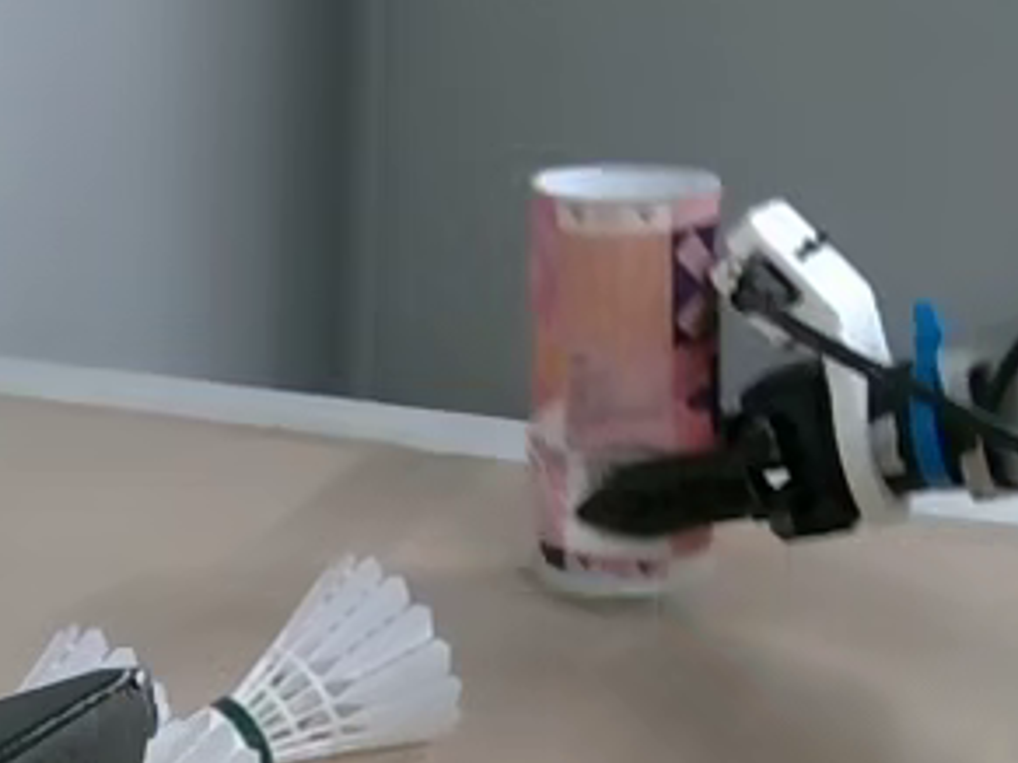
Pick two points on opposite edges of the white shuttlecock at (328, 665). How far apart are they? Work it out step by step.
Physical size ≈ 4.7 cm
Endpoints: (288, 619), (396, 743)
Apparent size = √((396 - 288)² + (743 - 619)²) = 164 px
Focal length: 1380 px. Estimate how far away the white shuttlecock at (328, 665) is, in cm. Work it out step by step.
Distance = focal length · physical size / apparent size = 1380 · 4.7 / 164 = 39.5 cm
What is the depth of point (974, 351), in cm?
43.9
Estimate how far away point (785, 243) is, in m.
0.467
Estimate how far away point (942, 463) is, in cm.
44.0
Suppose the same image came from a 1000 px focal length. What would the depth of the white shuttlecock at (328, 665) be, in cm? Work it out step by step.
Distance = focal length · physical size / apparent size = 1000 · 4.7 / 164 = 28.7 cm
